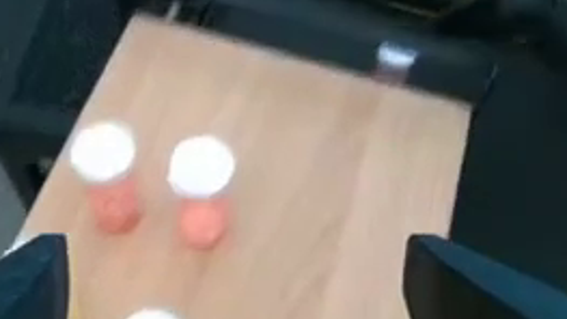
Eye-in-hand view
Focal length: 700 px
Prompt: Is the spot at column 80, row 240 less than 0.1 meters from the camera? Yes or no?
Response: no

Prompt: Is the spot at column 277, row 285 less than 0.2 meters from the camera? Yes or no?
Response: no

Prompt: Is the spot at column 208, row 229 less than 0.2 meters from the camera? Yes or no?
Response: no

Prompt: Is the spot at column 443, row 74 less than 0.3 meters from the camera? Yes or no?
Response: no

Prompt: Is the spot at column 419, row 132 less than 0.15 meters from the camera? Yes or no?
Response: no

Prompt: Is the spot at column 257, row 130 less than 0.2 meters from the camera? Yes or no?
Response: no

